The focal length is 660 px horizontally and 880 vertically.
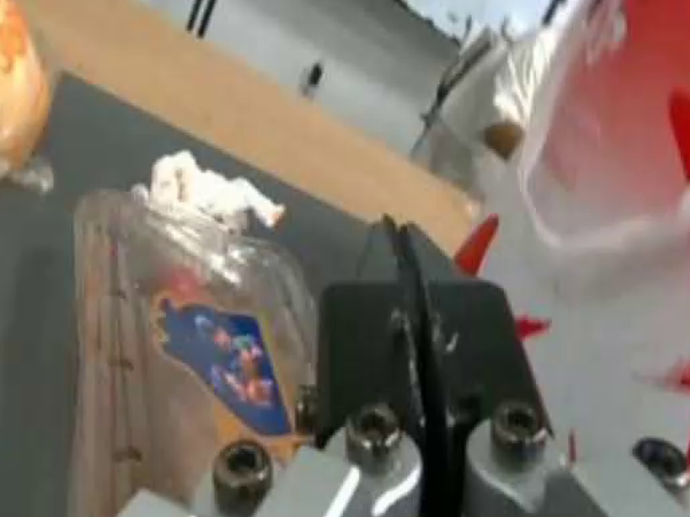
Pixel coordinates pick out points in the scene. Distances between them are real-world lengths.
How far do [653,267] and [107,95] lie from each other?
1.134 feet

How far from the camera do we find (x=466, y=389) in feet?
0.32

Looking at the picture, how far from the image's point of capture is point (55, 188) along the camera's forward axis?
0.32 meters

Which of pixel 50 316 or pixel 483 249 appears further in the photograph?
pixel 483 249

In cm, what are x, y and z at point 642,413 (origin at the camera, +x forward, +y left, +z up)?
(31.7, -14.5, -5.7)

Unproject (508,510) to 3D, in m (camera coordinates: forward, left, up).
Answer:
(0.084, -0.021, -0.025)

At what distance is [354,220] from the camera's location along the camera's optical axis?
55.8 centimetres

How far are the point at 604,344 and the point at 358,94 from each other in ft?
10.38

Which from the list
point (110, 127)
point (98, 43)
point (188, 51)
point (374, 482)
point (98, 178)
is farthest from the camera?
point (188, 51)

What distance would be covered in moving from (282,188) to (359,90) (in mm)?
2979

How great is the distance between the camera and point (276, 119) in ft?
2.11

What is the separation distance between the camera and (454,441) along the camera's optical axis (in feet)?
0.30

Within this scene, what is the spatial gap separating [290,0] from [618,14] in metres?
2.94

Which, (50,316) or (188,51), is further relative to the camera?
(188,51)

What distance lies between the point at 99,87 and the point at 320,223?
174mm

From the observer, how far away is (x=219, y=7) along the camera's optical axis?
3.01 m

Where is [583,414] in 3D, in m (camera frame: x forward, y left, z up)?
(0.350, -0.128, -0.063)

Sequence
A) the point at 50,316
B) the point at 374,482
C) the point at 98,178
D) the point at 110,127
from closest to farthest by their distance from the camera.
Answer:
the point at 374,482
the point at 50,316
the point at 98,178
the point at 110,127

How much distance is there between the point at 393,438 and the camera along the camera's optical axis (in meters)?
0.09

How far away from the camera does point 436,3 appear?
3225mm

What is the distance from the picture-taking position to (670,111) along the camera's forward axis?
298 millimetres

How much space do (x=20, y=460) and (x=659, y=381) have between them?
27.2 cm

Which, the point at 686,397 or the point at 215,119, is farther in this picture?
the point at 215,119
